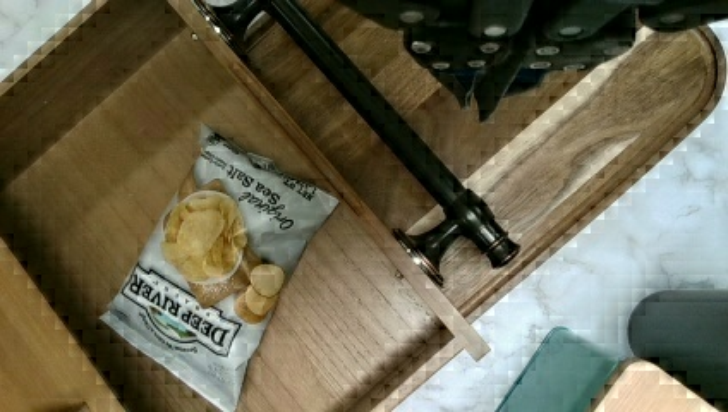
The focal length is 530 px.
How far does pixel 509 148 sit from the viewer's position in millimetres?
438

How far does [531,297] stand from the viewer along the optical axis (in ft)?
1.442

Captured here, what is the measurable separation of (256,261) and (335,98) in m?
0.156

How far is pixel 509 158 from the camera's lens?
437 millimetres

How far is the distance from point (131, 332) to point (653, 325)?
1.301 ft

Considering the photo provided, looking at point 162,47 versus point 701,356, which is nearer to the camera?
point 701,356

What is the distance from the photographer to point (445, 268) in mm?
434

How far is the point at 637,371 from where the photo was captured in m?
0.286

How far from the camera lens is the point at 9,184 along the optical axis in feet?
1.515

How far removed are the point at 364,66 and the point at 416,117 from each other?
2.49 inches

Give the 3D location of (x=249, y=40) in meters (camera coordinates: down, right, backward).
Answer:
(-0.140, -0.107, -0.464)

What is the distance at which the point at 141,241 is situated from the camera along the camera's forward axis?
444 mm

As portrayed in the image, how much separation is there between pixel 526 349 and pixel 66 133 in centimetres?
43.2

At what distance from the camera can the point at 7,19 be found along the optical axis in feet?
1.652

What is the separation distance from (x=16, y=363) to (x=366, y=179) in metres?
0.276

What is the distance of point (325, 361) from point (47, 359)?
189mm

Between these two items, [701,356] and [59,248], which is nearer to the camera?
[701,356]

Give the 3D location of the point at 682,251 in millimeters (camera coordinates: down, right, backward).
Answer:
(41, 251, -430)

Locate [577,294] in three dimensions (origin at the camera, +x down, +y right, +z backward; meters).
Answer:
(0.077, 0.169, -0.436)

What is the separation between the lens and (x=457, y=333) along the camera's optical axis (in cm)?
33.0

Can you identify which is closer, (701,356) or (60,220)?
(701,356)
